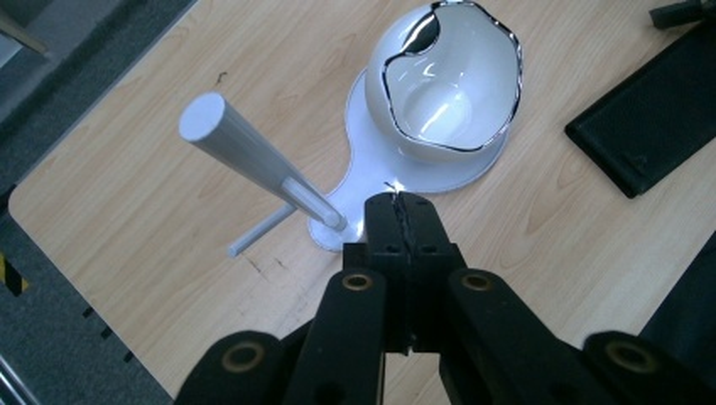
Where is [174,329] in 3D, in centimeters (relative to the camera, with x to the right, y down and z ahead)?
(-18.2, 12.9, 36.5)

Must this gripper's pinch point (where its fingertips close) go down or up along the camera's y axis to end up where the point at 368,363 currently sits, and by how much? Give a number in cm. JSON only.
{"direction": "down", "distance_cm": 1.7}

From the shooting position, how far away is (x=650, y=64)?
1.181 ft

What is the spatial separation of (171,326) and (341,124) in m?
0.27

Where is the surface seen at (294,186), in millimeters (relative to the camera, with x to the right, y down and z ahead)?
(-31, -8, 182)

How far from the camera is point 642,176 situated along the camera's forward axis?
0.34 metres

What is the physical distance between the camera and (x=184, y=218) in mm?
389

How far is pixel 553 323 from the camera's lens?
1.097 ft

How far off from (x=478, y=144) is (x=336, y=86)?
6.79 inches

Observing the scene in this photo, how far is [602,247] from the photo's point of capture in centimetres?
34.3

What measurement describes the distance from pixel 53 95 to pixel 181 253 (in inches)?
44.07

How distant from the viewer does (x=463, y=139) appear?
348mm

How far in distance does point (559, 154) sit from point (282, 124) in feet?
0.95

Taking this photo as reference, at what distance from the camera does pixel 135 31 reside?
113.7 cm

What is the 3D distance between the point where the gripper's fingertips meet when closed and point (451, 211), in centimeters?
26.5

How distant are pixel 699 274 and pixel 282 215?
1.279 ft

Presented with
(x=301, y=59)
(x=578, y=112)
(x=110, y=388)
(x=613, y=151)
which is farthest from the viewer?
(x=110, y=388)

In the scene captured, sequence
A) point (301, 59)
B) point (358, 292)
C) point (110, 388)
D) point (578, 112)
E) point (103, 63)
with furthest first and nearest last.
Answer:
point (103, 63) > point (110, 388) > point (301, 59) > point (578, 112) > point (358, 292)

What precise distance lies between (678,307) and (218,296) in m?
0.44

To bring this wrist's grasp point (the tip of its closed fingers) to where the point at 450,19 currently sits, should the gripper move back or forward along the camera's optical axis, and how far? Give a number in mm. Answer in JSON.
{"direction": "forward", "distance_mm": 194}

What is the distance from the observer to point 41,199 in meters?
0.41

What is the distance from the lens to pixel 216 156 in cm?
13.3

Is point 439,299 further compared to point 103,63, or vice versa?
point 103,63

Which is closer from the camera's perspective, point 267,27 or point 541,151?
point 541,151

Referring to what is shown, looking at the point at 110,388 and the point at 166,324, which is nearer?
the point at 166,324

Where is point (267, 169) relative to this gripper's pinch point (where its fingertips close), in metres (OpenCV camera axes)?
(-0.051, -0.021, 0.052)

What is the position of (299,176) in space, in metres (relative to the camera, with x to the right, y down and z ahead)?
(-0.030, -0.013, 0.193)
